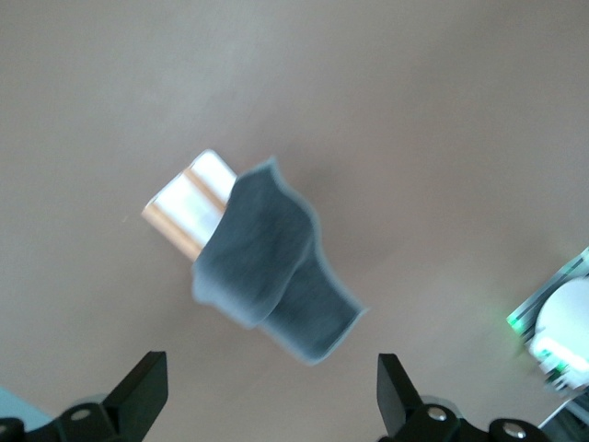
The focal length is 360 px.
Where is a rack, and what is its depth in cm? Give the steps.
Location: (188, 207)
Edges: (166, 237), (228, 168)
Apparent span = sqrt((228 - 166)**2 + (237 - 168)**2) = 93 px
True span ~ 11.5 cm
Distance = focal length * true span / apparent span = 360 * 11.5 / 93 = 44.5 cm
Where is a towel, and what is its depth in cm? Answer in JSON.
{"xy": [268, 268], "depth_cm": 35.7}
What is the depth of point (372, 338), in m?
0.550
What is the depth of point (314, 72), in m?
0.441
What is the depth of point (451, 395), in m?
0.615
